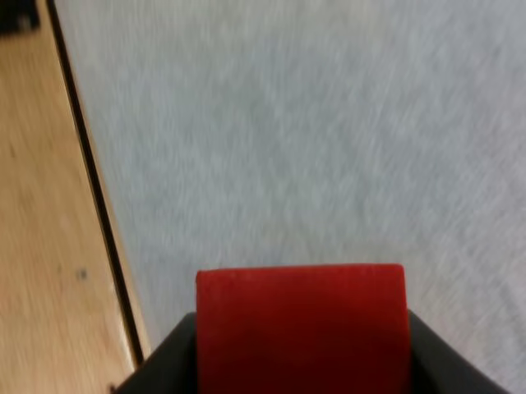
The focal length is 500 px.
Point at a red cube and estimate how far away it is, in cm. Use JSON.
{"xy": [300, 319], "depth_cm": 9.1}
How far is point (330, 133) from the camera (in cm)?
33.9
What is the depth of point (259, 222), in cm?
31.9
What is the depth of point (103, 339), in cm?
29.4
